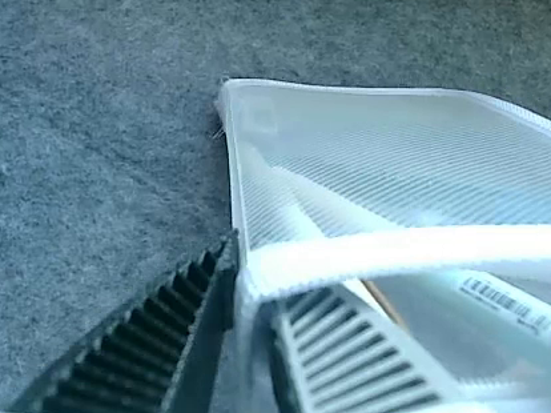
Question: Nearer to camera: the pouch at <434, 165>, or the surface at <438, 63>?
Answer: The pouch at <434, 165>

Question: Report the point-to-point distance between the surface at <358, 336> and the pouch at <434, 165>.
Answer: Around 20.8 cm

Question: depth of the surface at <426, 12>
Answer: Around 37.0 cm

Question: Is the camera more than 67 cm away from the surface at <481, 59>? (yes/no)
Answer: No

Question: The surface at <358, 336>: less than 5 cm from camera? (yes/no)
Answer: No

